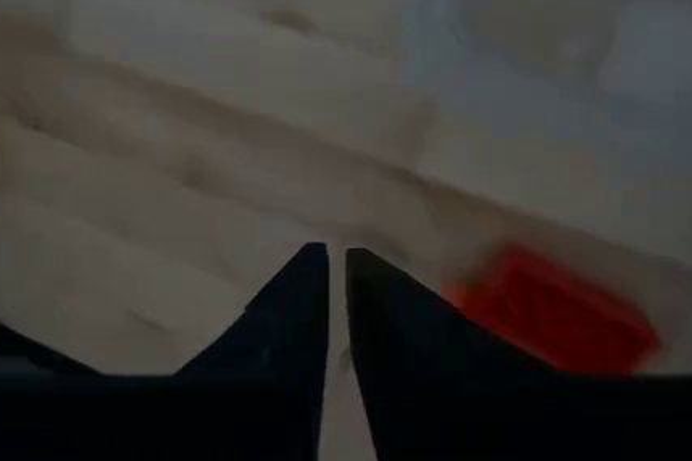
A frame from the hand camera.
camera to the red brick @ 558,311 distance pls
Report lengths in centimetres.
Answer: 21.5
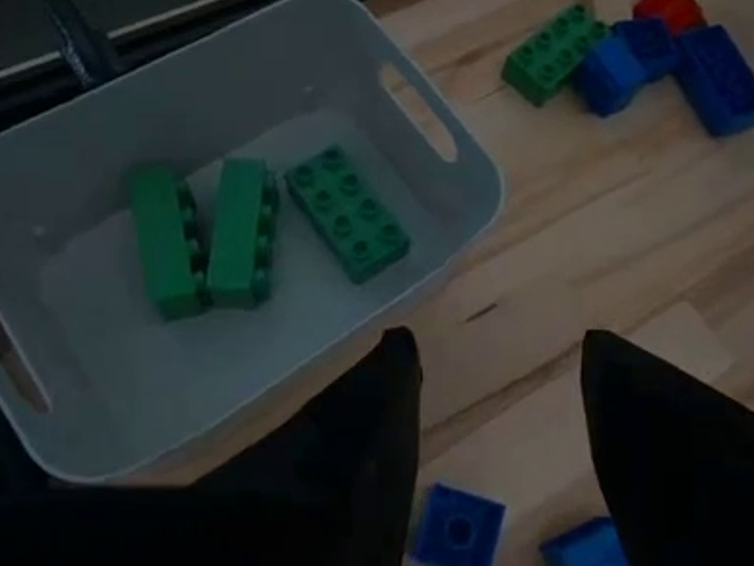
camera to the white bin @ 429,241 distance pls
Report lengths in centimetres.
Answer: 32.8
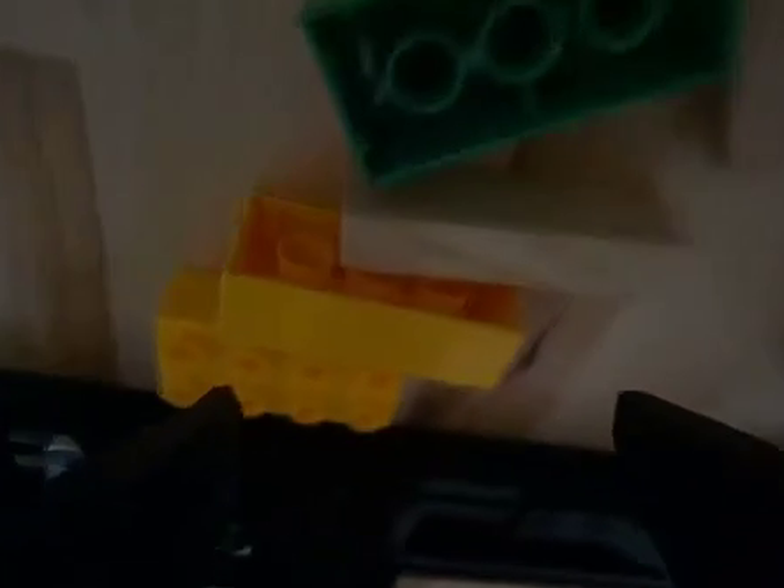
camera to the green brick @ 525,69 distance pls
Report lengths in centimetres.
Answer: 9.2
